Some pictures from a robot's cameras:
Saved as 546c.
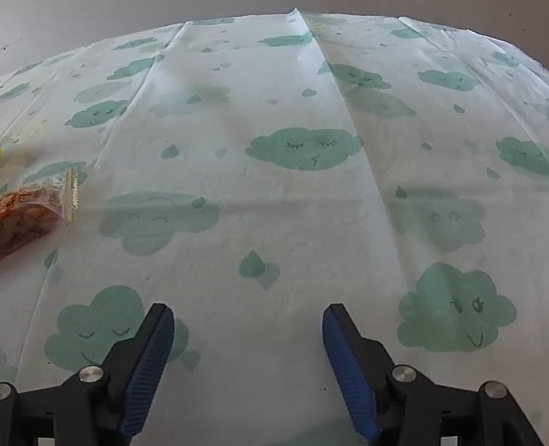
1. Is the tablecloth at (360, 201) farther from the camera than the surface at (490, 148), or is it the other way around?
the surface at (490, 148)
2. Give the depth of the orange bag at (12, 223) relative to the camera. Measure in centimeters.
~14.6 centimeters
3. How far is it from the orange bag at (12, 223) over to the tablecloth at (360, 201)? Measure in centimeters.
~19.8 centimeters
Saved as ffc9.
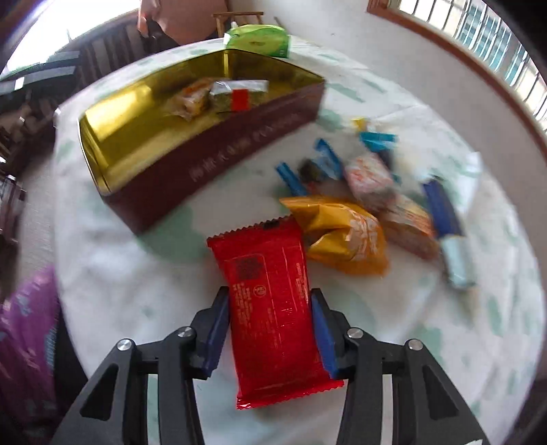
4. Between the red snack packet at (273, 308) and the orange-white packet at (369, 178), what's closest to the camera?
the red snack packet
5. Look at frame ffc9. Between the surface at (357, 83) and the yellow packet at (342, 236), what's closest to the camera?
the yellow packet at (342, 236)
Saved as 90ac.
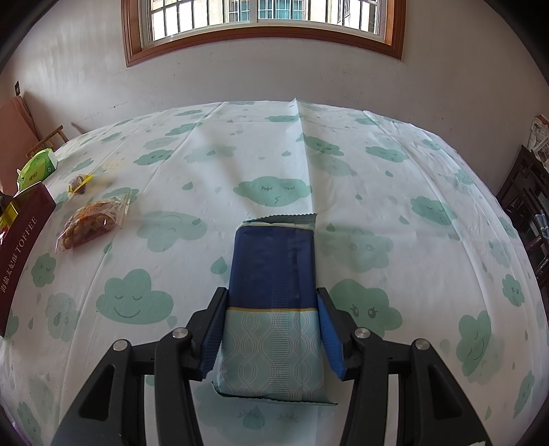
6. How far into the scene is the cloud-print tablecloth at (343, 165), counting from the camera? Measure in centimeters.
~22.9 centimeters
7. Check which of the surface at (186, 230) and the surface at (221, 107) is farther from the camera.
the surface at (221, 107)
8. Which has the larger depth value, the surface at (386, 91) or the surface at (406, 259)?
the surface at (386, 91)
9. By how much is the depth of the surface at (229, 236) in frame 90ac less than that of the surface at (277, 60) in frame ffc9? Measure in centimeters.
3.2 centimeters
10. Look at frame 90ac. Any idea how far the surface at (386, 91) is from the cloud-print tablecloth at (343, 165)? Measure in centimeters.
~105.0 centimeters
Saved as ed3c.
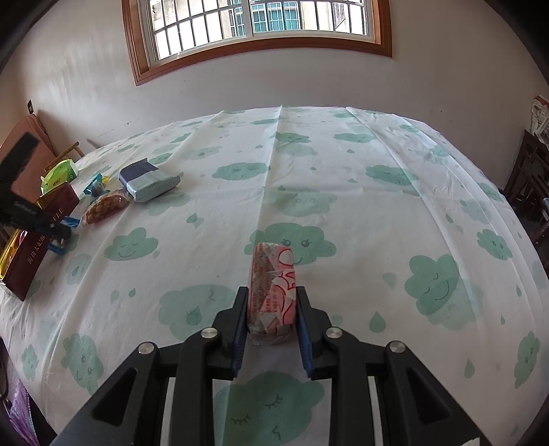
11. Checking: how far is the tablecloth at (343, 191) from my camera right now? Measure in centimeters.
~20.0 centimeters
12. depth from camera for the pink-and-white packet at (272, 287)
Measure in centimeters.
~10.1 centimeters
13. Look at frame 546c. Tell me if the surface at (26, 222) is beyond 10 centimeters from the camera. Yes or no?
yes
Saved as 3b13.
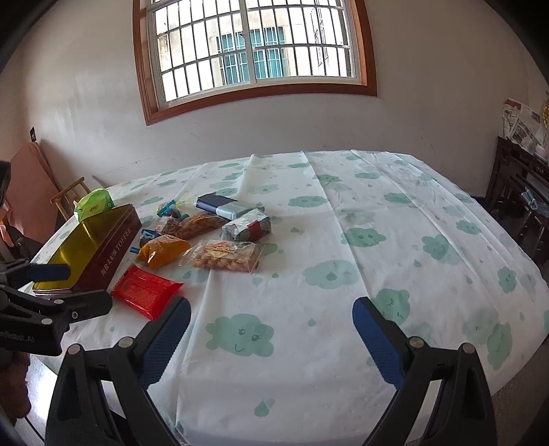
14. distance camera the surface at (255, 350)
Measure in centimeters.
~16.6 centimeters
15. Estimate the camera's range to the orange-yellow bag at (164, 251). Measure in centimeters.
~26.2 centimeters
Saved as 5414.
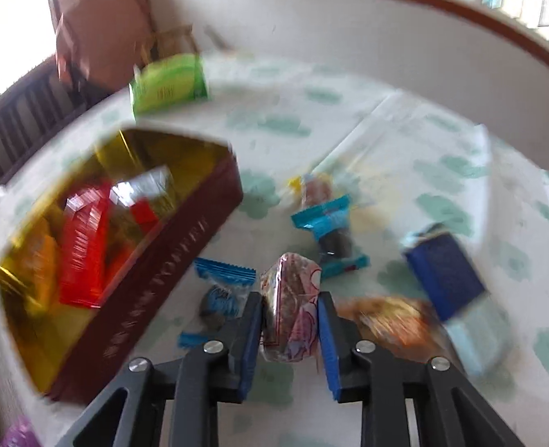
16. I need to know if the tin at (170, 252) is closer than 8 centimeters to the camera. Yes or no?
no
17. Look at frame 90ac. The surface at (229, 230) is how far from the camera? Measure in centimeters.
~16.2 centimeters
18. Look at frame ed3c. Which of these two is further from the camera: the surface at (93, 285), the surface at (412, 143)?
the surface at (412, 143)
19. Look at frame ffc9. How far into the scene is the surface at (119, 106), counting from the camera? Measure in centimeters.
~16.7 centimeters
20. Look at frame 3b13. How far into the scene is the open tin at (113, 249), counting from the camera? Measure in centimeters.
~27.6 centimeters
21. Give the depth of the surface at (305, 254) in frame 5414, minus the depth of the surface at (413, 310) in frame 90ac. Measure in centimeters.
6.4 centimeters
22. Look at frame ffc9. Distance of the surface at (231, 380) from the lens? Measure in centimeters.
~10.8 centimeters
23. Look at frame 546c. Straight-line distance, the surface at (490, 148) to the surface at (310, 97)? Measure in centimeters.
~14.5 centimeters
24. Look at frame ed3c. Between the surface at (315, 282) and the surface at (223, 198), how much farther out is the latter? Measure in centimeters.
~7.5 centimeters
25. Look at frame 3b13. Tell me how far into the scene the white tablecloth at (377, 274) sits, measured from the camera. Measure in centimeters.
~21.7 centimeters
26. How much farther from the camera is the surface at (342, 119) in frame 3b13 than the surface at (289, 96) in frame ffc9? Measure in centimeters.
95.4 centimeters
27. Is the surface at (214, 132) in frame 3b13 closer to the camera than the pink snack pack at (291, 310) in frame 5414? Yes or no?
no
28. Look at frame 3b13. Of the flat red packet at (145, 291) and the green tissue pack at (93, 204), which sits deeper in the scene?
the green tissue pack
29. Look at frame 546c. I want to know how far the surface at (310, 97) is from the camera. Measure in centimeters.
~24.3 centimeters
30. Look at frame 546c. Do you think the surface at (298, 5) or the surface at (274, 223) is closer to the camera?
the surface at (274, 223)
